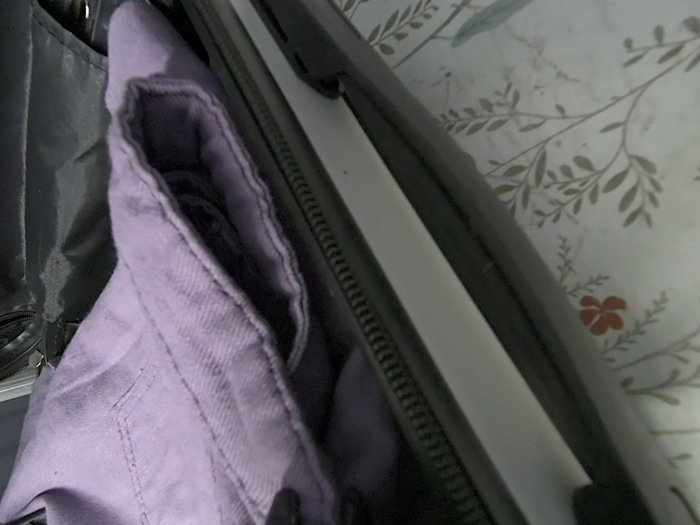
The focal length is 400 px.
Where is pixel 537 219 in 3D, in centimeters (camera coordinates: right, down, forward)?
(7.0, -1.5, 15.8)

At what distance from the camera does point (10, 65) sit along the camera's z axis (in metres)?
0.182

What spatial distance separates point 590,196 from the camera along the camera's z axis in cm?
14.6

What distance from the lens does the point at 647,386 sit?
0.140 meters

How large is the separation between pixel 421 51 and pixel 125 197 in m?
0.141

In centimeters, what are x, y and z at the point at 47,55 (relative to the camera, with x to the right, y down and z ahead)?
(-13.6, -8.6, 17.4)

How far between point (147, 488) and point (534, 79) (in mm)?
242

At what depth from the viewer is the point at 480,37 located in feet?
0.544

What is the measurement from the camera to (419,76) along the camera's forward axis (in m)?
0.184

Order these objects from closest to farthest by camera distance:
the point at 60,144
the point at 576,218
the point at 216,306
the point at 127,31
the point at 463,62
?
the point at 216,306 → the point at 127,31 → the point at 576,218 → the point at 463,62 → the point at 60,144

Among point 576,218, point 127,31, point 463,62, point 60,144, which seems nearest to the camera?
point 127,31

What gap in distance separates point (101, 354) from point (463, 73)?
23.1 cm

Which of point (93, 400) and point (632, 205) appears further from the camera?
point (93, 400)

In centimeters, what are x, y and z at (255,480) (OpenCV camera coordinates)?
(-2.2, 4.7, 8.8)

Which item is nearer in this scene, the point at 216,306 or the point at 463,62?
the point at 216,306

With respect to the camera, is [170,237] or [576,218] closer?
[170,237]

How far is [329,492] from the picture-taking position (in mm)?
78

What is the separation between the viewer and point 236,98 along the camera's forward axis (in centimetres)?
10.2

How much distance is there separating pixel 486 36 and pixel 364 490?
0.522ft

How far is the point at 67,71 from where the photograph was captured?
174 millimetres

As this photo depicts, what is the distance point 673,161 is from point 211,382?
0.149m

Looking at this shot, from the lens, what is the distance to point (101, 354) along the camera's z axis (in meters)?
0.219
